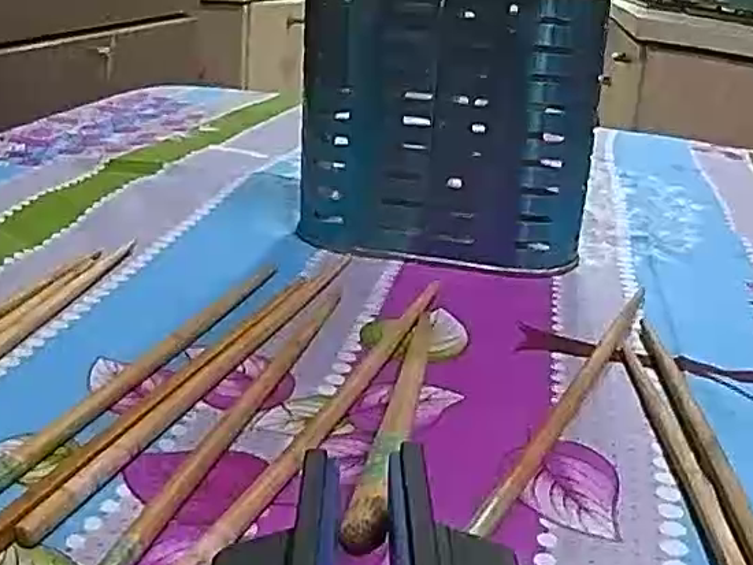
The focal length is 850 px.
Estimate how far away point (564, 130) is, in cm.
39.1
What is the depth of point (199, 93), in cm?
85.4
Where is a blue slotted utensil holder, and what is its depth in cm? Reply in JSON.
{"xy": [447, 136], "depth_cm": 39.7}
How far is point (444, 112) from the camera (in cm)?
39.5
